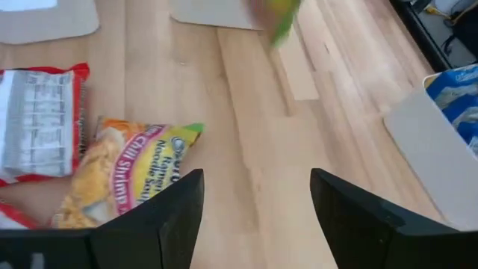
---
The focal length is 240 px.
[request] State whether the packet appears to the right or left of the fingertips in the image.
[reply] Left.
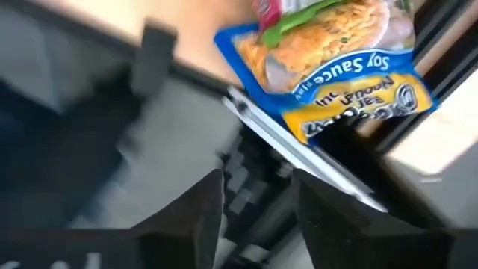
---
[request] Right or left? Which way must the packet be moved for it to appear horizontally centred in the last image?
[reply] Left.
